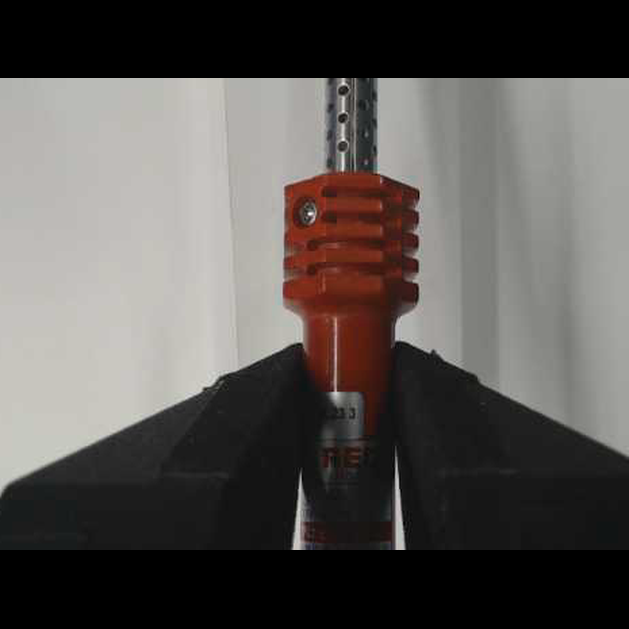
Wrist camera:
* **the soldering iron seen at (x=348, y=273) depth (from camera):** 14.9cm
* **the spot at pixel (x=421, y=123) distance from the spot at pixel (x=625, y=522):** 16.2cm
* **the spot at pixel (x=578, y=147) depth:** 23.8cm
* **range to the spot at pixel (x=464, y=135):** 23.6cm
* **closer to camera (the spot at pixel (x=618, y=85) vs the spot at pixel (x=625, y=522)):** the spot at pixel (x=625, y=522)
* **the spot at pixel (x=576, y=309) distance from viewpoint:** 24.3cm
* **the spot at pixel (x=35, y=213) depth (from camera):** 23.2cm
